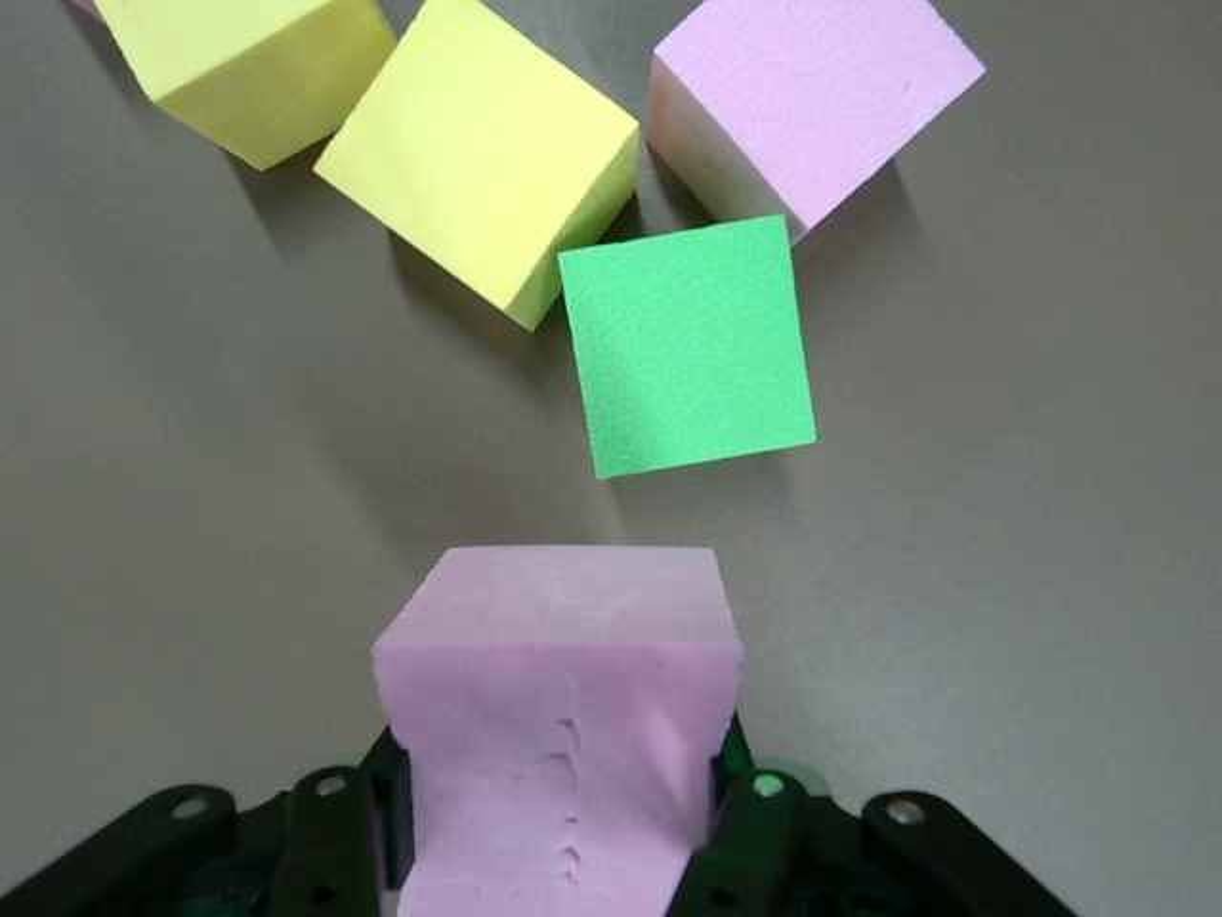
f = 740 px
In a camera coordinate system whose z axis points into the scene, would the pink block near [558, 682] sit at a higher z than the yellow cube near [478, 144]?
no
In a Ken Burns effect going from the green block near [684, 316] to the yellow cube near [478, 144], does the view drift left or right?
left
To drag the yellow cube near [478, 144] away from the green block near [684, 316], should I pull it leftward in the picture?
yes
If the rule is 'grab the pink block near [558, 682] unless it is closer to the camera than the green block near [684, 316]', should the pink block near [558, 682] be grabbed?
no
